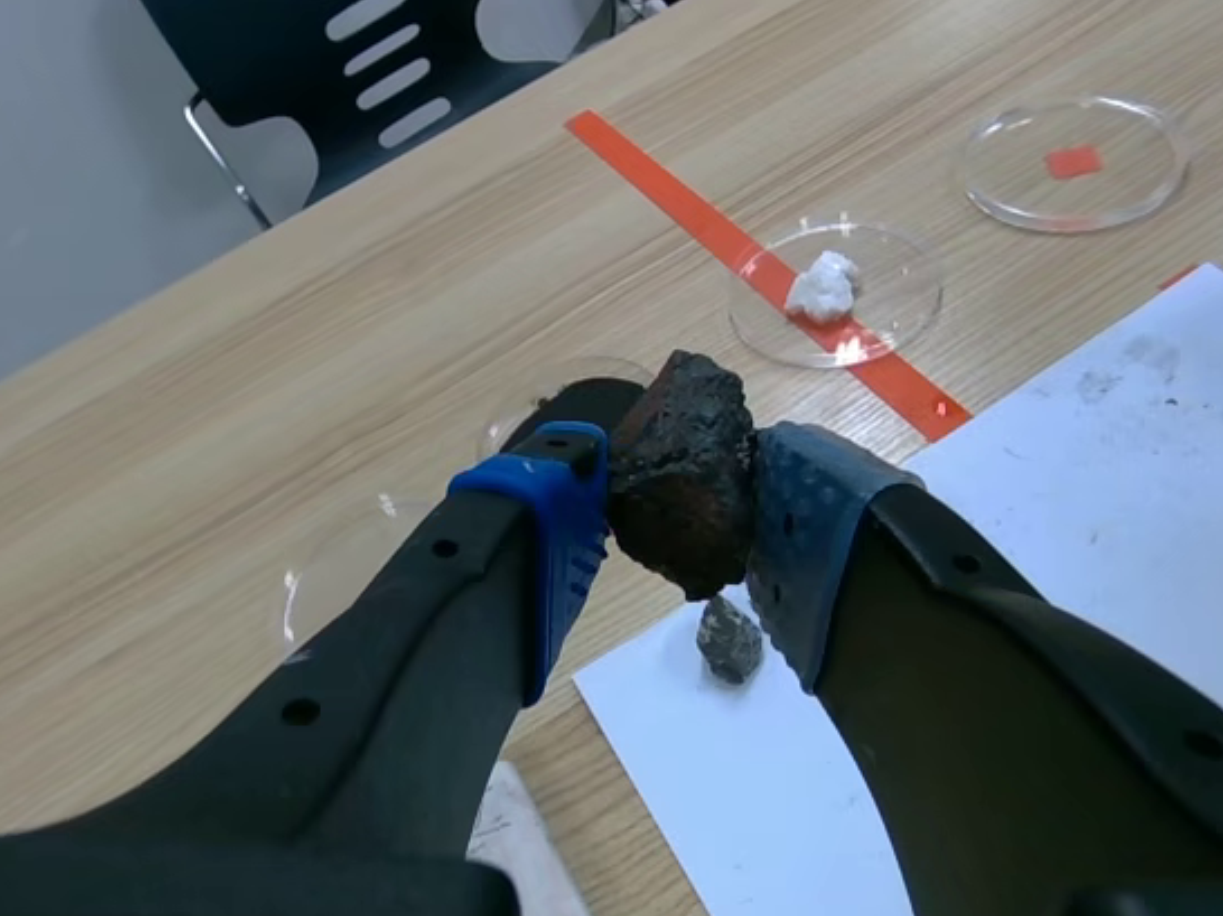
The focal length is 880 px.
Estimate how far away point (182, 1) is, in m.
0.892
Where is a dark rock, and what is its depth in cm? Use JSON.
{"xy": [684, 449], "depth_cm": 12.9}
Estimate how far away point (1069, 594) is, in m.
0.285
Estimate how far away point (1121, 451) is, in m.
0.310
